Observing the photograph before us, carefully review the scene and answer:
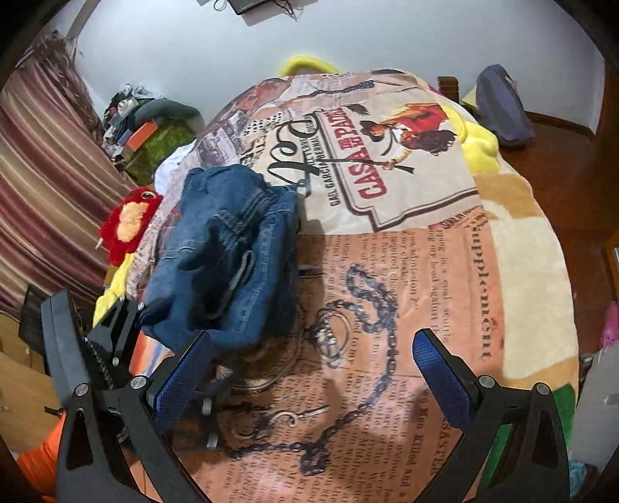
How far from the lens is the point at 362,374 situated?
0.200 metres

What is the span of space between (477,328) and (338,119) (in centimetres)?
38.4

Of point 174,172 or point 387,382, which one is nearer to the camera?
point 387,382

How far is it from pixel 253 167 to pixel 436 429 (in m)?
0.445

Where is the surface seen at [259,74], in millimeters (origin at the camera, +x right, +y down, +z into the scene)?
(-327, -1162, 1116)

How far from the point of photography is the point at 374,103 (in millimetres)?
394

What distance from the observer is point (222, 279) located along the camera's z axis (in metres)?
0.206

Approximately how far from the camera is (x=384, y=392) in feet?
0.609

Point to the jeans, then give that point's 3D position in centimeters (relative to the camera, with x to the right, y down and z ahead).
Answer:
(228, 252), at (-7.7, -0.9, 21.2)

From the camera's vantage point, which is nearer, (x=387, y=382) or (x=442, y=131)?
(x=387, y=382)

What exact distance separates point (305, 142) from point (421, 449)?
1.424 feet

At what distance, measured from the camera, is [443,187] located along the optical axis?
26.0cm

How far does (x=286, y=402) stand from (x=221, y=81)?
173.5cm

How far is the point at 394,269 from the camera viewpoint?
0.241 metres

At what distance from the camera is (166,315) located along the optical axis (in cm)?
17.5

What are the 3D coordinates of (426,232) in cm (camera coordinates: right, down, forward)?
(12.9, -3.3, 24.3)

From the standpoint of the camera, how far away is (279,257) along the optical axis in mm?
213

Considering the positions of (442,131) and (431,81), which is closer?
(442,131)
